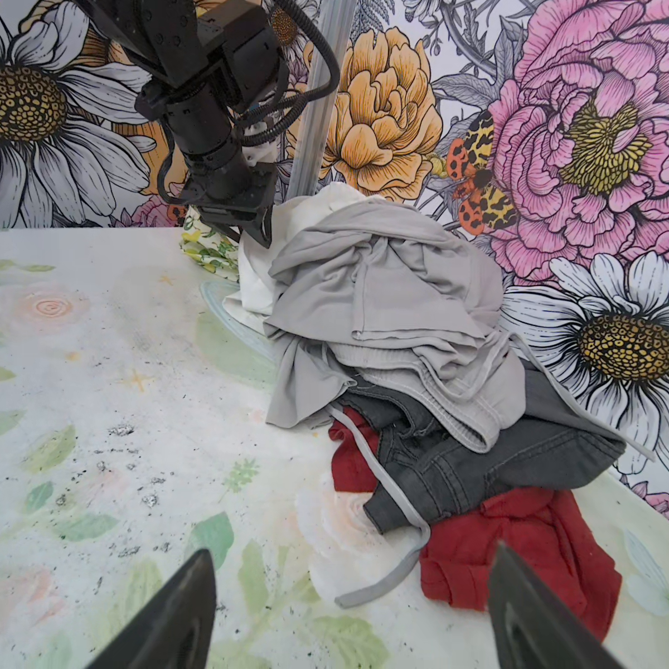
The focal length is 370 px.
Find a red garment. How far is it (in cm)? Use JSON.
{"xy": [532, 519], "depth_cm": 34.5}
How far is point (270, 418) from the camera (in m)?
0.366
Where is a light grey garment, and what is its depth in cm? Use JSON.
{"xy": [387, 305], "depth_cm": 39.6}
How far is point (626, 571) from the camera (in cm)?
36.4
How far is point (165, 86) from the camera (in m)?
0.312
